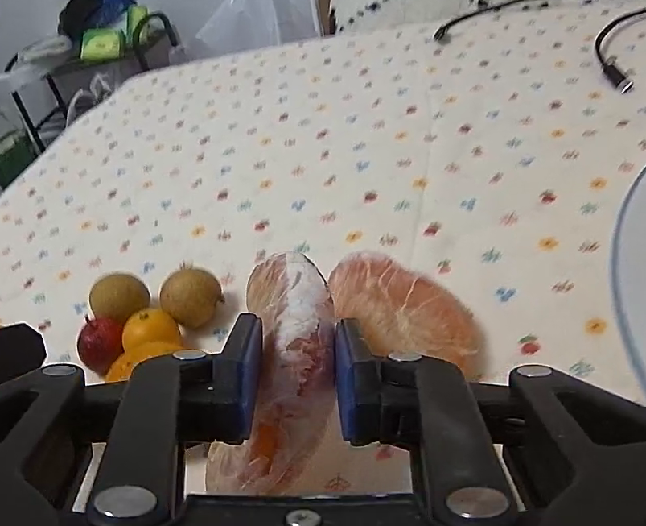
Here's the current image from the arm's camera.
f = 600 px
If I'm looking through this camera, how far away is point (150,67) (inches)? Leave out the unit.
68.0

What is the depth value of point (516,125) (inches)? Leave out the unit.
12.3

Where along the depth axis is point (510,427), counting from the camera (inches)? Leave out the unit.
3.5

